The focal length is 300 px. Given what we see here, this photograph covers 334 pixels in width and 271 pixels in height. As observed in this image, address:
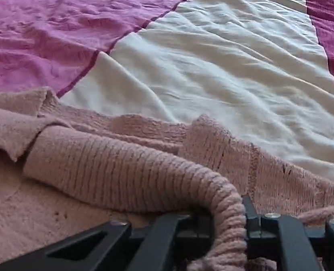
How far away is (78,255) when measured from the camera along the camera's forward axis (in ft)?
0.257

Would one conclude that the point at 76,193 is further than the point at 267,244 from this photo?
Yes

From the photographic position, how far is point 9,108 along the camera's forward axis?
0.792 ft

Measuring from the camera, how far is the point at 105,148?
135mm

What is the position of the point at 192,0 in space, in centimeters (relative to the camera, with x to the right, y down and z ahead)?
(4.8, -29.9, 61.7)

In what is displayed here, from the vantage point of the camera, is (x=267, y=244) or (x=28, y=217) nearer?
(x=267, y=244)

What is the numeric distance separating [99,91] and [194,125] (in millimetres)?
117

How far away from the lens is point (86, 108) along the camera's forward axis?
10.36 inches

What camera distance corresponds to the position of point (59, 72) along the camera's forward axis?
0.320 m

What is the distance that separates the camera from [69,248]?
77mm

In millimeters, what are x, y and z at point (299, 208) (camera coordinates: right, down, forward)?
(81, 46, 170)

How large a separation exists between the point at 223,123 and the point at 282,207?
0.099 m

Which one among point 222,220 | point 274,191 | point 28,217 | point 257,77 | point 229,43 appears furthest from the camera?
point 229,43

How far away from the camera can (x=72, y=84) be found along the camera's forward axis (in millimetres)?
303

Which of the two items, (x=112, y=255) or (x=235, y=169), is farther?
(x=235, y=169)

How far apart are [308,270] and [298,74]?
321mm

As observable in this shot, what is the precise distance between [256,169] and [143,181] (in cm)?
9.6

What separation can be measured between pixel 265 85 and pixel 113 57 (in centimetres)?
17.9

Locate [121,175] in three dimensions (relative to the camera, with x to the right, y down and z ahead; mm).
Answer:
(-19, 17, 127)

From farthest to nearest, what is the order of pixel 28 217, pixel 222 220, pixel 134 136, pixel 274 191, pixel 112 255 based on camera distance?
pixel 134 136
pixel 274 191
pixel 28 217
pixel 222 220
pixel 112 255

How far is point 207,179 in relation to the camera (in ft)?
0.367

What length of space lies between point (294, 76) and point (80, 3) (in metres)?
0.451

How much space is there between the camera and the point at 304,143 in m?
0.230
